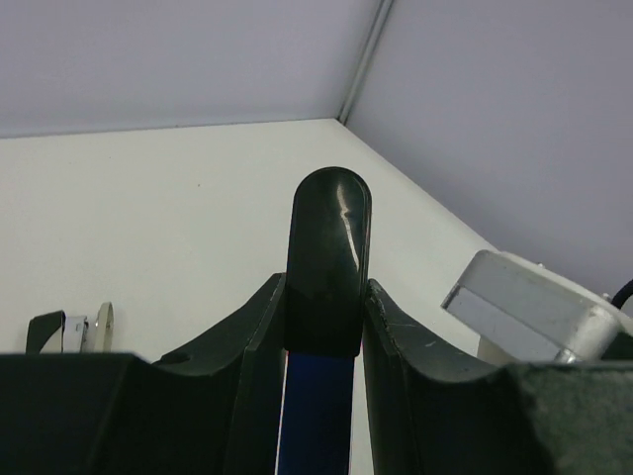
At what distance from the camera does the point at x=347, y=16 appear, in centimeters?
Roughly 80.3 centimetres.
How far apart are the point at x=565, y=125 and the point at x=163, y=201 in real space, point to point, in centimeters?
Roughly 66.1 centimetres.
checking depth order, the point at x=322, y=212 or the point at x=83, y=334 nearer the camera?
The point at x=322, y=212.
